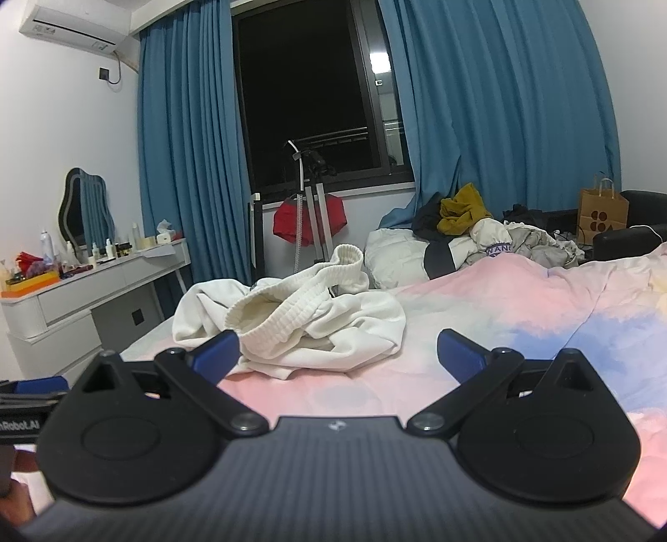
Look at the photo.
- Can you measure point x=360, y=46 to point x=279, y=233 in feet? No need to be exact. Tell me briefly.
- About 4 ft, straight-line.
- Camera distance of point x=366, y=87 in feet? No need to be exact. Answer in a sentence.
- The depth is 5 ft.
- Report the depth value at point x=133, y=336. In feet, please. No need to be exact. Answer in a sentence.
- I'd estimate 5 ft.
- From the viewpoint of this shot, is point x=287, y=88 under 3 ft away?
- No.
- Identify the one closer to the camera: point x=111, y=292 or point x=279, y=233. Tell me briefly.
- point x=111, y=292
